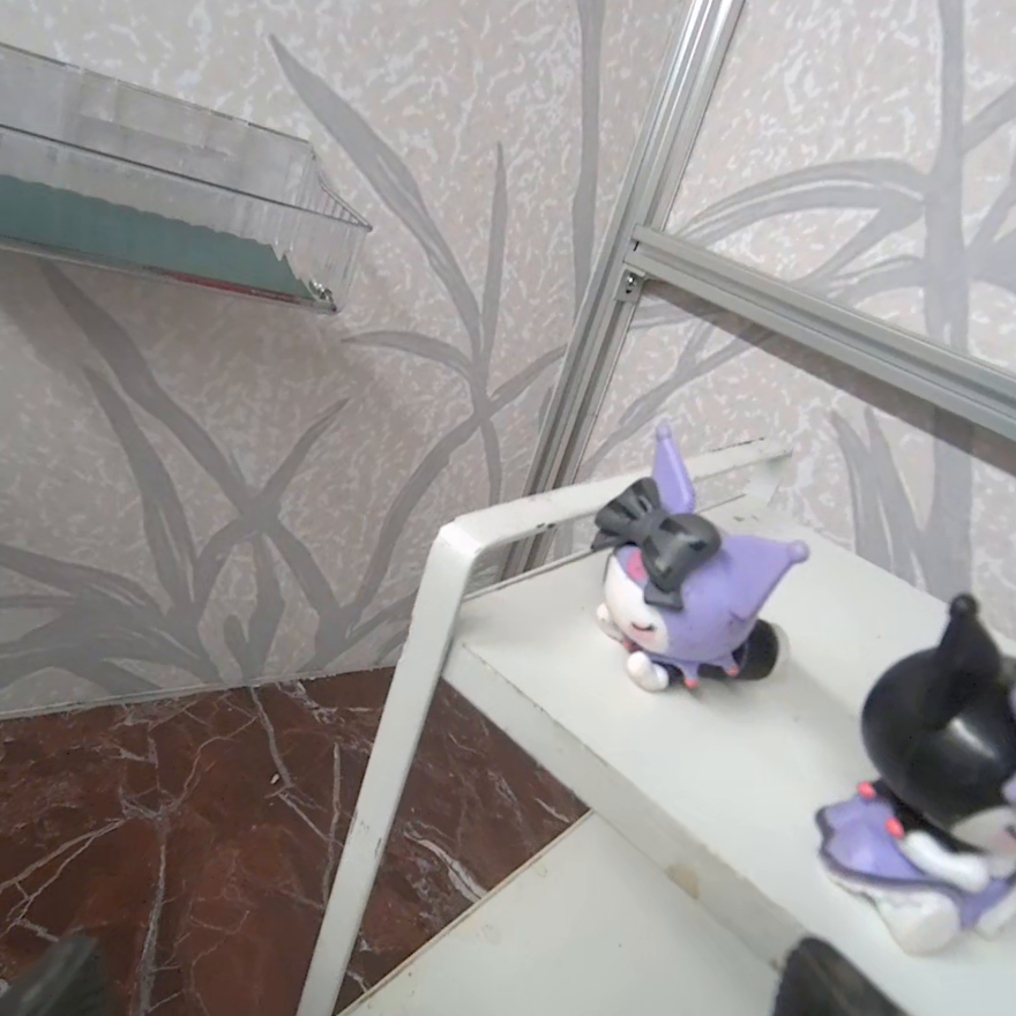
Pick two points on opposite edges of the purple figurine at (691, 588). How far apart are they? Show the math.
True size ≈ 5.7 cm
Edges: (601, 510), (775, 662)
Size in pixels = sqrt((775 - 601)^2 + (662 - 510)^2) = 231 px
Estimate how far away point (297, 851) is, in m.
0.53
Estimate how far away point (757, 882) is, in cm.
14.1
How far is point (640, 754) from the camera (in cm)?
16.3
